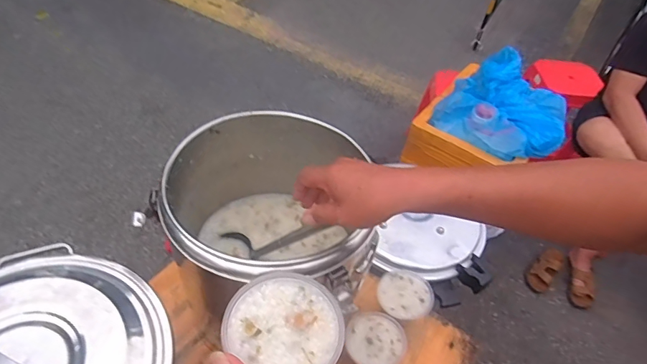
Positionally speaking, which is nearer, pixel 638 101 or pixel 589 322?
pixel 638 101

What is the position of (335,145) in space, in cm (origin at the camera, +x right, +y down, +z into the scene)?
(2.1, -6.4, 75.0)

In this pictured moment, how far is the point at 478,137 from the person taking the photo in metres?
1.16

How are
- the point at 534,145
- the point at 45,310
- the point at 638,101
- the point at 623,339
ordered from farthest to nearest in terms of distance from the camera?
the point at 623,339, the point at 638,101, the point at 534,145, the point at 45,310

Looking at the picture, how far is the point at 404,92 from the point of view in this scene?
2.88 metres

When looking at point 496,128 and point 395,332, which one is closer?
point 395,332

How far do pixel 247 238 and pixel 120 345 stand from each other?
36.8cm

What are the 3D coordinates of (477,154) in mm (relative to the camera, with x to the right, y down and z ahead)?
(417, -74, 1166)

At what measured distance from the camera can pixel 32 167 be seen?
2.09 metres

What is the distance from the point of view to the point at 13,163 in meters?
2.09

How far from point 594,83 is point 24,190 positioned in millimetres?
2796

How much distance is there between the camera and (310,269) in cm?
55.0

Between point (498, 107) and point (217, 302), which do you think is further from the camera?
point (498, 107)

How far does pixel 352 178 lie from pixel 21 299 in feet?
1.37

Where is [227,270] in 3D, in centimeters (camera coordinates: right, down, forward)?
(-12.3, 11.4, 53.7)

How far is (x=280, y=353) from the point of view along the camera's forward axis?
369 mm

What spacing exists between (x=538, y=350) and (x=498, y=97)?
3.599 ft

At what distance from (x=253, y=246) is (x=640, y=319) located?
1.82m

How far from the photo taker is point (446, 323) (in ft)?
2.88

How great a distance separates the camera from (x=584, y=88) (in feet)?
6.96

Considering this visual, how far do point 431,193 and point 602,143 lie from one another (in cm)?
140.2

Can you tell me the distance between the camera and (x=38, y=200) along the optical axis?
1.95 m

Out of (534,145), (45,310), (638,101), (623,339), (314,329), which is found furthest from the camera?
(623,339)
